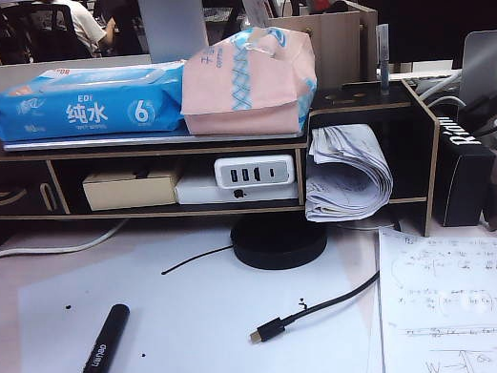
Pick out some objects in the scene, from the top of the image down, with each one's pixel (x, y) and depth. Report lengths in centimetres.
pink tissue package: [255, 80]; 38.6 cm
black box: [464, 169]; 41.1 cm
white power strip: [231, 173]; 41.9 cm
beige cardboard box: [120, 188]; 43.8 cm
black round base: [286, 239]; 42.1 cm
black USB cable: [275, 327]; 32.8 cm

